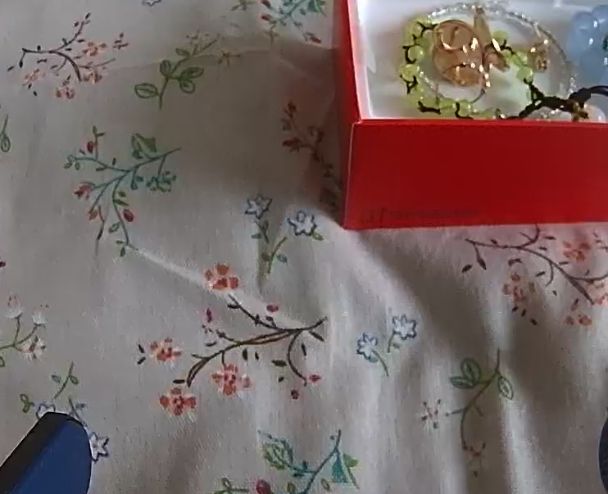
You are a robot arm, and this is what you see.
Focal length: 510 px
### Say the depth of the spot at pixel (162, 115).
23.1 centimetres

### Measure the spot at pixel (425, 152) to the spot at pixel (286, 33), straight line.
10.9 centimetres

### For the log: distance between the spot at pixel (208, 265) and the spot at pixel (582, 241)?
13.5 centimetres

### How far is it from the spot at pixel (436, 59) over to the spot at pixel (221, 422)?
13.9 centimetres

